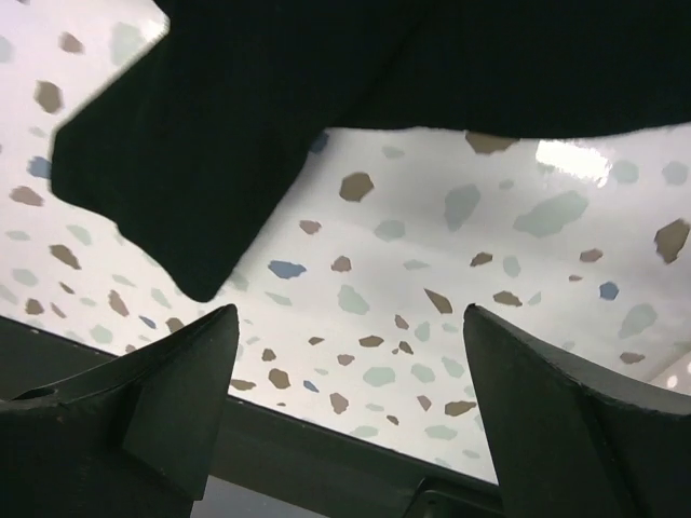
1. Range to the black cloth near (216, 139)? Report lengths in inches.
7.0 inches
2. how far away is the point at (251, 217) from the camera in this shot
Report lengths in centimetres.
19.8 centimetres
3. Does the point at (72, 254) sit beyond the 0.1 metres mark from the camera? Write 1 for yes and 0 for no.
1
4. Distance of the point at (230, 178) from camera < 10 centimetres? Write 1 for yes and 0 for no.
0
